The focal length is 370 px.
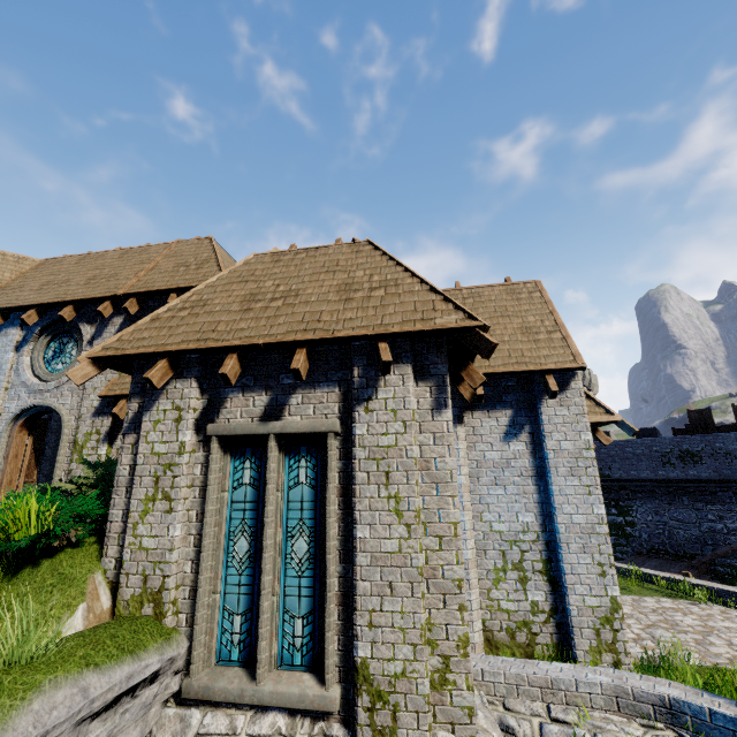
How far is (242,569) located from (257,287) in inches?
210

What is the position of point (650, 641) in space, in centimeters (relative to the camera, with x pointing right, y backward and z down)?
(631, -826, 613)

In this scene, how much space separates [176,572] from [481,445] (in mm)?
6391

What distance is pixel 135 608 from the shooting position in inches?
224

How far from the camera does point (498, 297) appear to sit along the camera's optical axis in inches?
413

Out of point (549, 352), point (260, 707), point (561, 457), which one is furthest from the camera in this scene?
point (549, 352)

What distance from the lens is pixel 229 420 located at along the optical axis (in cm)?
647

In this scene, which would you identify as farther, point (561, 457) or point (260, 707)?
point (561, 457)

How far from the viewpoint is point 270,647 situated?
18.0ft

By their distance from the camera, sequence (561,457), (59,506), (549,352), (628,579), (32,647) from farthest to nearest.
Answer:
(628,579)
(549,352)
(561,457)
(59,506)
(32,647)

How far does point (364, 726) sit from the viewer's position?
4793mm

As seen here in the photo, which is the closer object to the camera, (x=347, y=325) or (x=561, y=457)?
(x=347, y=325)

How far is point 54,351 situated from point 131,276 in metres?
3.32

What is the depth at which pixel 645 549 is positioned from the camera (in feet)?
77.2

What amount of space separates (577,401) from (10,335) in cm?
1629

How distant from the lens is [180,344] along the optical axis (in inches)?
259

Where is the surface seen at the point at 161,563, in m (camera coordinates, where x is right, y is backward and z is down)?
(-3.26, -5.81, 3.08)

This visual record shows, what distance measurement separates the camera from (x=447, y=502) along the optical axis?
5.50m

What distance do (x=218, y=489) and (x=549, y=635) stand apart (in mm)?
7034

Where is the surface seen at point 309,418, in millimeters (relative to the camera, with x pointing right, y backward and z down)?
(-1003, -6230, 847)

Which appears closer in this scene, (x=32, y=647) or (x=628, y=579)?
(x=32, y=647)

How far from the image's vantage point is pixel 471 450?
8.48 m

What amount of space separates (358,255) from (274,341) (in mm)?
3269
